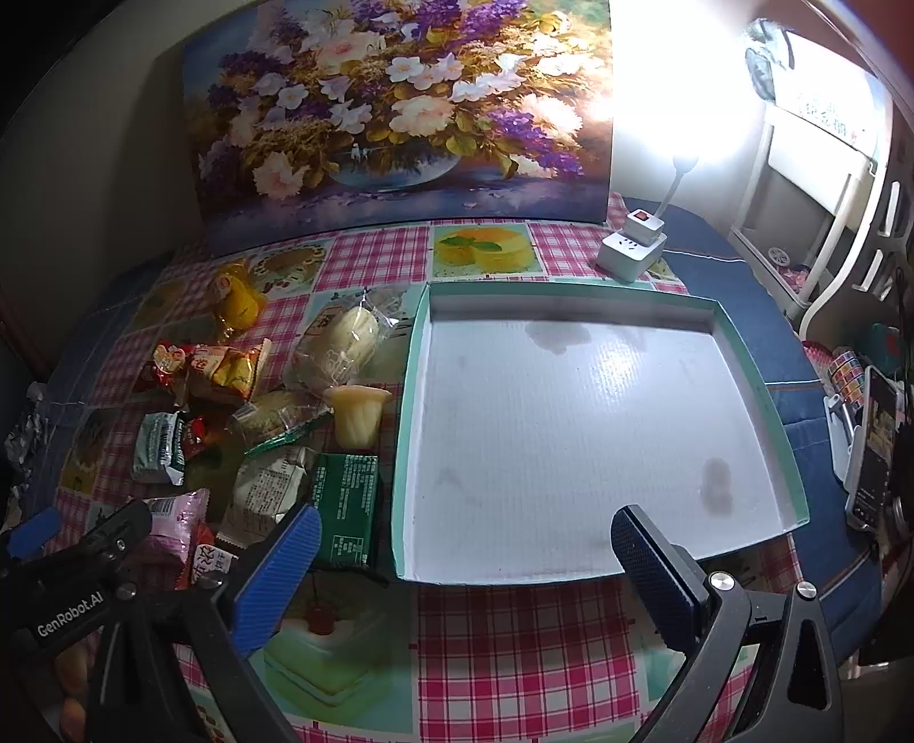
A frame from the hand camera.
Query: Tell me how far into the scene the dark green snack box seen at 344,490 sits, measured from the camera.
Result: Depth: 194 mm.
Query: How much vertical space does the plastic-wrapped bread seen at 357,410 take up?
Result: It stands 37 mm high.
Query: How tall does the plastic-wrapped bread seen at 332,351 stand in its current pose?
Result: It's 54 mm tall.
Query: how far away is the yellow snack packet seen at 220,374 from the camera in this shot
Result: Close to 242 mm.
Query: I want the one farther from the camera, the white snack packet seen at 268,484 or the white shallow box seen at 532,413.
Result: The white shallow box sits farther back.
